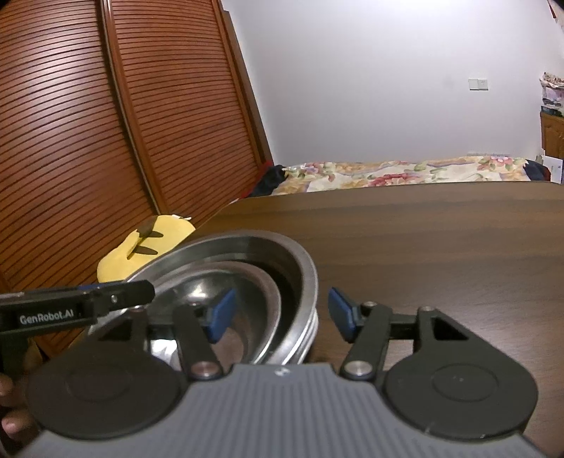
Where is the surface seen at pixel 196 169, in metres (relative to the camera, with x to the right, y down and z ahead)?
(-0.378, -0.263, 1.059)

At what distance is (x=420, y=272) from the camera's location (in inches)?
8.69

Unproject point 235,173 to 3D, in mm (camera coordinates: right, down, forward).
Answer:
(-246, -293, 1283)

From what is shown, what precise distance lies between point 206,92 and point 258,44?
4.610 ft

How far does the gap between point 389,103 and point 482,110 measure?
0.793 m

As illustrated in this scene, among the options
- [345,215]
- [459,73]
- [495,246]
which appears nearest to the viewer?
[495,246]

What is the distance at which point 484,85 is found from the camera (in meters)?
1.304

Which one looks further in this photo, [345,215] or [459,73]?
[459,73]

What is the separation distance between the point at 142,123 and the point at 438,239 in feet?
3.196

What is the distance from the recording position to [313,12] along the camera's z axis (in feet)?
5.275

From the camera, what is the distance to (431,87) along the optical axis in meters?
1.548

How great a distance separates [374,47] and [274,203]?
191.3 centimetres

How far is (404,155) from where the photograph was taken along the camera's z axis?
6.355 feet

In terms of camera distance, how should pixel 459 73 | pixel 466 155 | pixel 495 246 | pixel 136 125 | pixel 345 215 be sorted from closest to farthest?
1. pixel 495 246
2. pixel 345 215
3. pixel 136 125
4. pixel 459 73
5. pixel 466 155

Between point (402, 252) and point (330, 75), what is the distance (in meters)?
2.102

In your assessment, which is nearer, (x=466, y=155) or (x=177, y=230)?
(x=177, y=230)

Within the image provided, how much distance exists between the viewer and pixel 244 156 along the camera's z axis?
1.343 metres

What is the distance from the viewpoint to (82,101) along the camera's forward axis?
23.62 inches

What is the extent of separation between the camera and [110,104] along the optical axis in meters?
0.698

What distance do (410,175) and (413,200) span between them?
942mm

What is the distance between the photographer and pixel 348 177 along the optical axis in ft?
4.363

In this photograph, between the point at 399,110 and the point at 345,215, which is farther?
the point at 399,110

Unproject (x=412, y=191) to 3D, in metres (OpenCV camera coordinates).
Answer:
(0.203, -0.063, 0.376)
